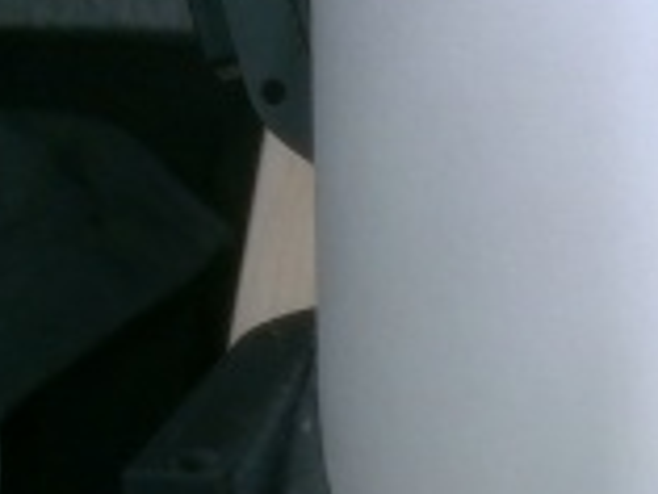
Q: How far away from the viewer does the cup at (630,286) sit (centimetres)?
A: It's roughly 6.0 centimetres from the lens.
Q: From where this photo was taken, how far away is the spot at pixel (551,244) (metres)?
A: About 0.061 metres.
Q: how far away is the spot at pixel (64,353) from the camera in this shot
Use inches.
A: Around 11.4 inches.
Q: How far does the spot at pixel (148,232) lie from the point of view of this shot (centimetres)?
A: It's 30.8 centimetres away.
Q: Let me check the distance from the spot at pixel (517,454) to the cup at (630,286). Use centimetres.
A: Best guess: 1.4 centimetres.
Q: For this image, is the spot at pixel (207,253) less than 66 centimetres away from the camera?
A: yes
